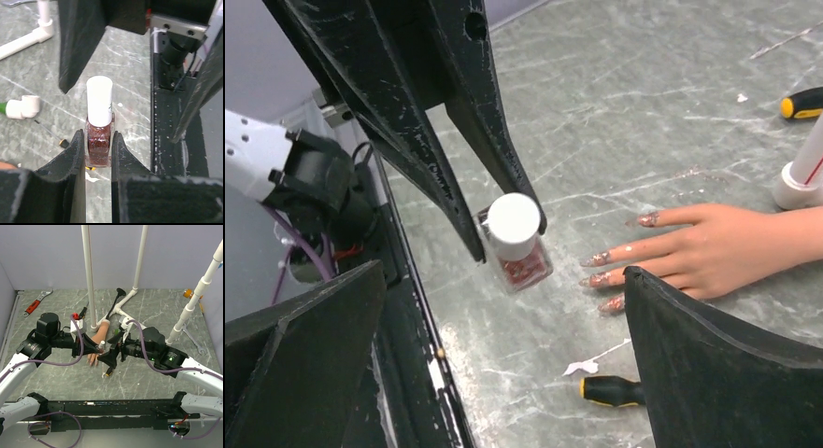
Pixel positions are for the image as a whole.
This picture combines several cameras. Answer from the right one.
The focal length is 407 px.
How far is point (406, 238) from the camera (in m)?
0.502
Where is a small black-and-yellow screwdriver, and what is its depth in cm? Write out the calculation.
Location: (612, 389)
Endpoints: (612, 375), (612, 406)
Span in pixels = 406 − 375 = 31 px
Real span ≈ 2.5 cm
Depth = focal length × real span / span in pixels = 407 × 2.5 / 31 = 32.8 cm
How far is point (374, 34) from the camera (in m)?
0.122
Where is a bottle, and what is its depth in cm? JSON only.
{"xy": [518, 252], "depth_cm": 13.1}
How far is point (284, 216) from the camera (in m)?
0.439
